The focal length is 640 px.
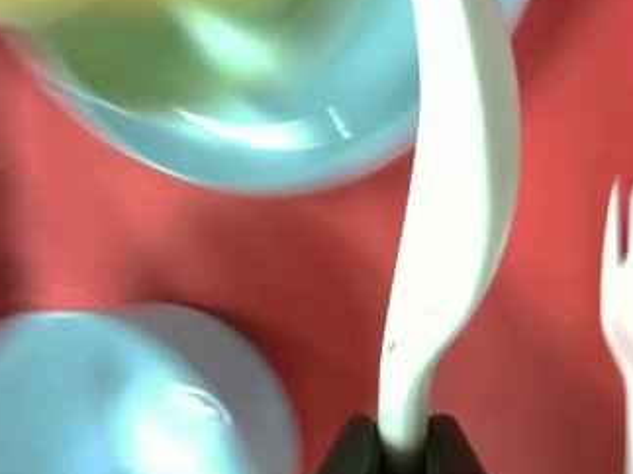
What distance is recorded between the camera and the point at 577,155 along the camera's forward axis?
0.575 ft

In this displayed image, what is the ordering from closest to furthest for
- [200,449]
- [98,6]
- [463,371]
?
[98,6] → [463,371] → [200,449]

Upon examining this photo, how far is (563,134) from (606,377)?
0.074 meters

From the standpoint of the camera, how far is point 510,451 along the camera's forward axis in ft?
0.666

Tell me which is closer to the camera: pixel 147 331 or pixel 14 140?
pixel 147 331

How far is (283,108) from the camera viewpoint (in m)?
0.199

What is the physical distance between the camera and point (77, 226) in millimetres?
269

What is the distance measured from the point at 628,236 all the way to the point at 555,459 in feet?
0.250

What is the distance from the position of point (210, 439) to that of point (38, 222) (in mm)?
114

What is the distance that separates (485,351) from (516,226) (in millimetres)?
42

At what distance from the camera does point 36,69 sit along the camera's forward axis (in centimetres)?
26.3

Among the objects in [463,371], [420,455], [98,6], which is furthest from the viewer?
[463,371]

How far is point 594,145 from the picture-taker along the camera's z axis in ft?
0.566

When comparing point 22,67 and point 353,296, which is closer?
point 353,296

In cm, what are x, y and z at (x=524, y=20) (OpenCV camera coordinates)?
(6.0, -6.2, 17.4)

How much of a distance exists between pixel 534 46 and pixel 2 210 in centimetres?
22.3

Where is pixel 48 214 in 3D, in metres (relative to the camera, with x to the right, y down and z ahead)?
(-0.108, -0.010, 0.275)

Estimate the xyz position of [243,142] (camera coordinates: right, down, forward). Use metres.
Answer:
(-0.023, -0.032, 0.217)

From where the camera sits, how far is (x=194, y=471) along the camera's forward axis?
263mm

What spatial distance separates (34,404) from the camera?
255mm

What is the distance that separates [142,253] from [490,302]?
136 mm

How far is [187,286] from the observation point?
250 millimetres

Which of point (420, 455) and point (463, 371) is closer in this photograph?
point (420, 455)
